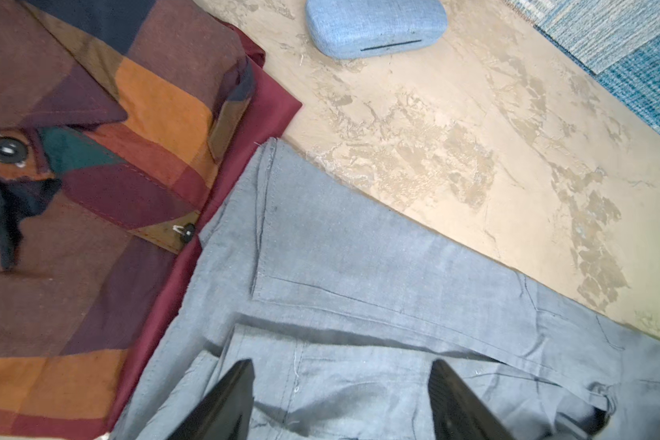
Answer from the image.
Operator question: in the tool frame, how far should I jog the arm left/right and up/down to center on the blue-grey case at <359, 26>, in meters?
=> Shift 0.022 m to the right and 0.130 m up.
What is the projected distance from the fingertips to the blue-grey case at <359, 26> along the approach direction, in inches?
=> That'd be 9.3 in.
